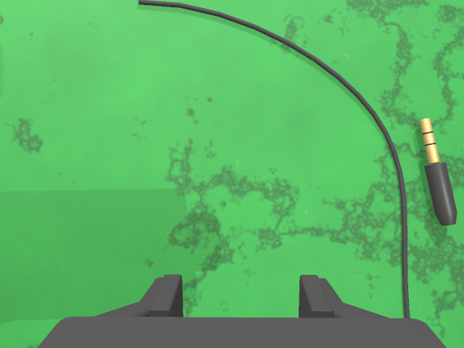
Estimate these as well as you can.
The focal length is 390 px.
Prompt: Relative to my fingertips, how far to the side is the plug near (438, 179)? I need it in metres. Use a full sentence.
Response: Laterally, the plug near (438, 179) lies away from the gripper tips by 0.124 m right.

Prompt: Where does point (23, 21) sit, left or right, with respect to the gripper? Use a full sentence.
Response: The lateral correction needed for point (23, 21) is to the left.

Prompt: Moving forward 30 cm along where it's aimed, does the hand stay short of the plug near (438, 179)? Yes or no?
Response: No.

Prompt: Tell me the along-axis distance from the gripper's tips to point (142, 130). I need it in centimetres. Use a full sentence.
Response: The approach-axis offset between the TCP and point (142, 130) is 11.1 cm.

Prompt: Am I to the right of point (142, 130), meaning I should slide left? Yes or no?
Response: Yes.

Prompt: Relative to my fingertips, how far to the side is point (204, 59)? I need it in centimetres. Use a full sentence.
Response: Taken left-right from the claw, point (204, 59) is located 2.4 cm left.

